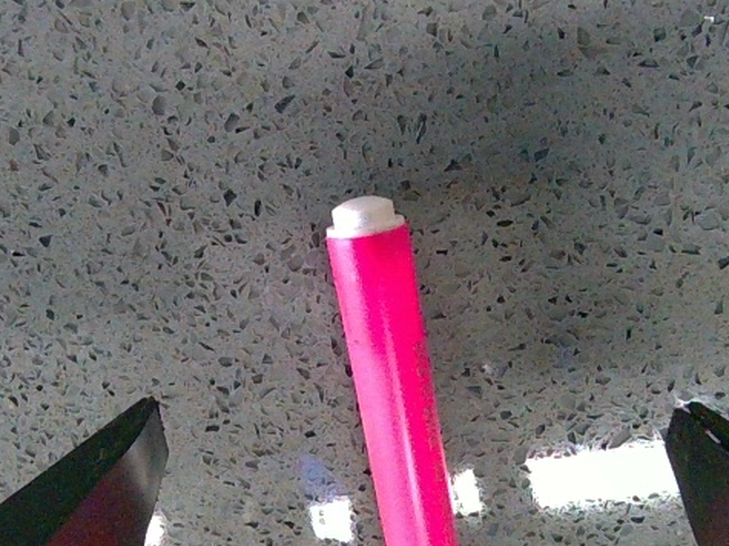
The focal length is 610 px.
[request] How far into the scene is the spot at (145,459), counting from the camera?
[reply] about 92 mm
[request] How far into the scene is the spot at (31,276), counting from the camera?
[reply] about 131 mm
[request] Please tell me the depth of the spot at (249,204) as seen from the camera.
[reply] about 124 mm
[request] Measure how far the spot at (387,220) and the spot at (36,80) are from each other.
[reply] about 77 mm
[request] Depth of the spot at (540,502) from the viewer?
[reply] about 133 mm
[request] How far away from the viewer does the spot at (387,220) sit?
[reply] about 113 mm
[request] Camera-to-spot at (36,80) range?
[reply] about 122 mm
